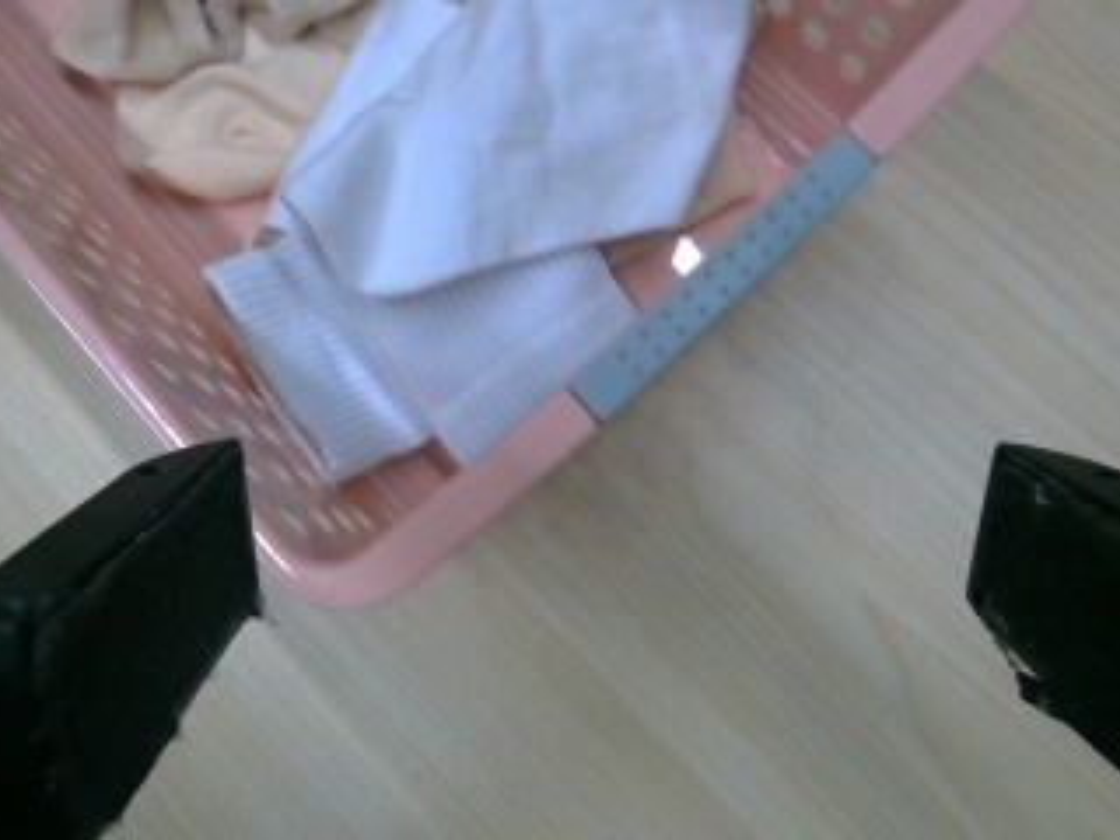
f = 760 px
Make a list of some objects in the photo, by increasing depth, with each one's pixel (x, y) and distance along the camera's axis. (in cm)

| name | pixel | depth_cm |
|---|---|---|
| white sock | [362, 379] | 21.3 |
| white sock | [484, 134] | 21.8 |
| beige sock | [729, 180] | 23.2 |
| beige sock | [218, 131] | 24.1 |

